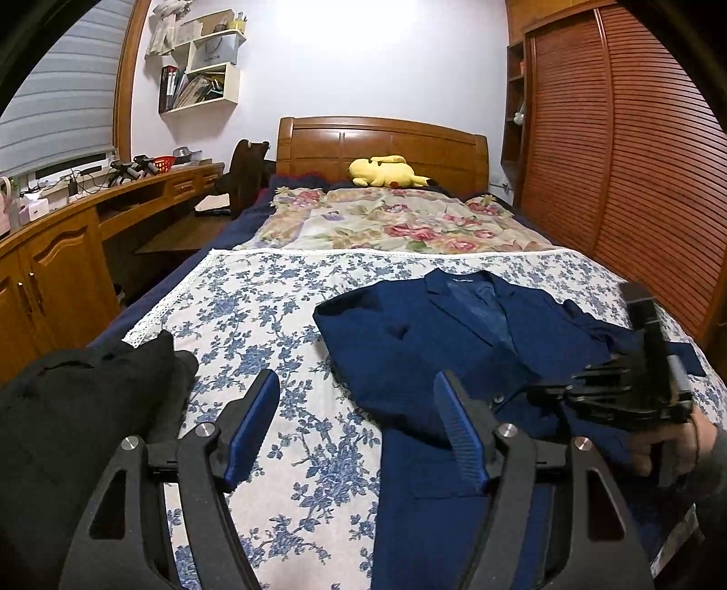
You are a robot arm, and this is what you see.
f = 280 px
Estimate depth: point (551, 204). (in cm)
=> approximately 121.8 cm
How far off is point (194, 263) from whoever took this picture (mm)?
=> approximately 684 mm
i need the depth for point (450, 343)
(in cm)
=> approximately 41.0 cm
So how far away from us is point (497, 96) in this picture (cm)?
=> approximately 152.2 cm
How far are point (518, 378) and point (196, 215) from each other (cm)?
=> approximately 164.0 cm
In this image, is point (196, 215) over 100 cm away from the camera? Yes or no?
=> yes
